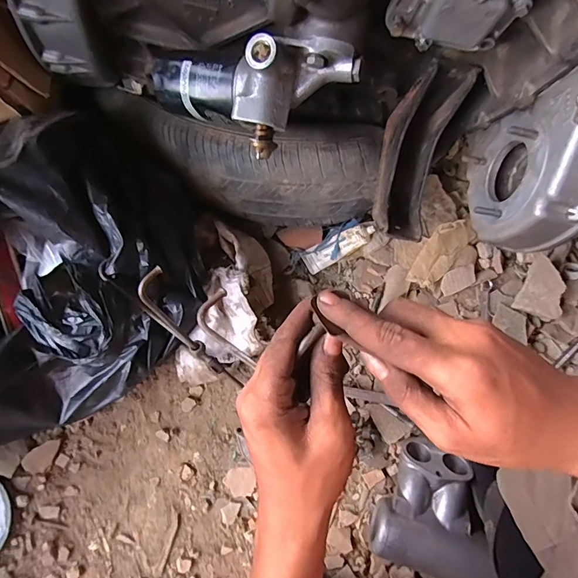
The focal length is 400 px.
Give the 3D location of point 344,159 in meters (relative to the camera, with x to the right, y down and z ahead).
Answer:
(0.078, -0.184, 0.572)

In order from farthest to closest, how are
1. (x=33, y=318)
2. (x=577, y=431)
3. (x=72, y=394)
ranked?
(x=72, y=394) > (x=33, y=318) > (x=577, y=431)

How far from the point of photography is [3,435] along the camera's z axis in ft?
1.89

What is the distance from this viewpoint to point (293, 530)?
236mm

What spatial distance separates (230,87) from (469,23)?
0.786ft

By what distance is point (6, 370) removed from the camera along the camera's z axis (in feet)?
1.64

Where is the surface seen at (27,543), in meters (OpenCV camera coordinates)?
(-0.374, 0.364, 0.579)

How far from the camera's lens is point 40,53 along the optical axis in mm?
485

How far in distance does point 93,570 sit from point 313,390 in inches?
21.81

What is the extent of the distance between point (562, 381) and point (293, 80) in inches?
14.62

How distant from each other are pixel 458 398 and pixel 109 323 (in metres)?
0.36

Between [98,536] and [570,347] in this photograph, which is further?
[570,347]

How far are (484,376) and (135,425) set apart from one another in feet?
1.87

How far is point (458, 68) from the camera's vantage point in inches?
18.56

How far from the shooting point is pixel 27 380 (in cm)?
53.6

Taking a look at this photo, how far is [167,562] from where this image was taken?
58.3 cm

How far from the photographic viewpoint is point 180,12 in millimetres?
475

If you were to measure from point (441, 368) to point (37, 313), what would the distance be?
17.75 inches

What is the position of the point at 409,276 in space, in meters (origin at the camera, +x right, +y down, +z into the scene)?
(0.203, -0.020, 0.681)

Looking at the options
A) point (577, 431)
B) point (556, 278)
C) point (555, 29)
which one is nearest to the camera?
point (577, 431)

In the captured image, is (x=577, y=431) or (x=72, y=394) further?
(x=72, y=394)

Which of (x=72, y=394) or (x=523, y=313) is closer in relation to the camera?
(x=72, y=394)

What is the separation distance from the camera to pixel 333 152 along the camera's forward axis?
56.4 centimetres
